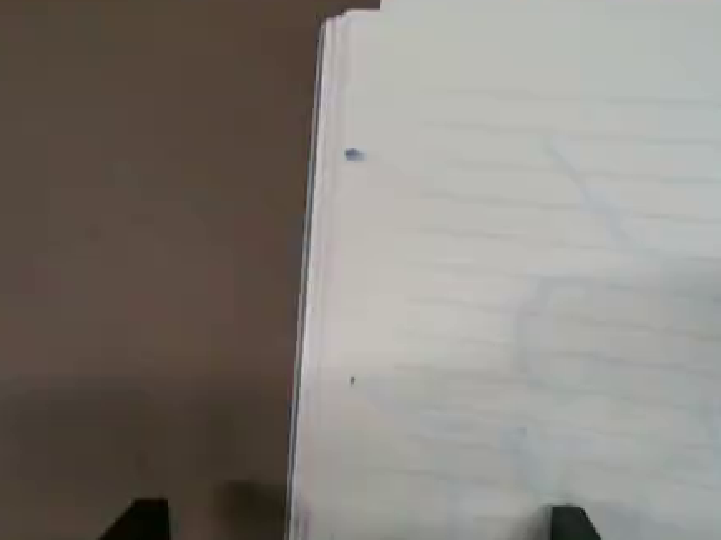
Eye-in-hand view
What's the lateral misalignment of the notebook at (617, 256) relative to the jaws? 57 millimeters right
